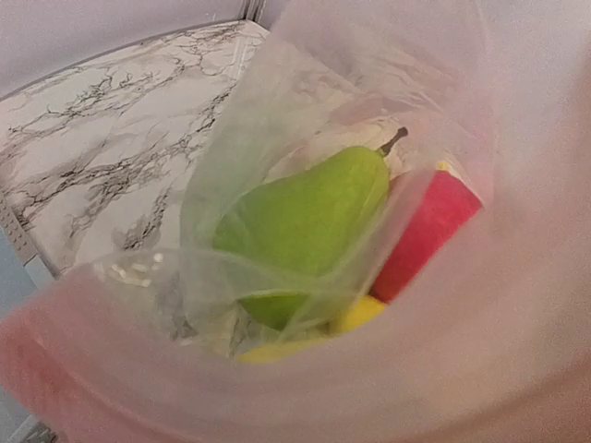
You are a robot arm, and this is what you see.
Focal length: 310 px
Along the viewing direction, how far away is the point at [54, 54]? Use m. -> approximately 0.300 metres
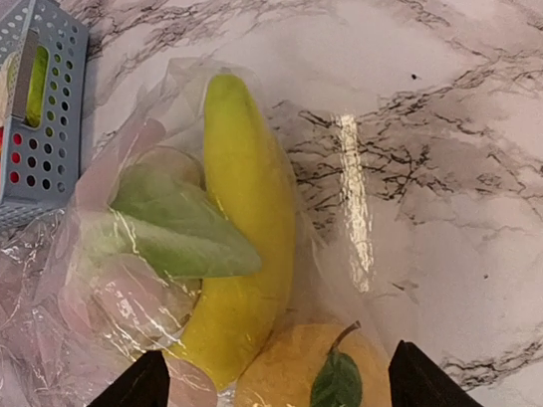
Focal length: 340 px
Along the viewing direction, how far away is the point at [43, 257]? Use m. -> approximately 0.278 metres
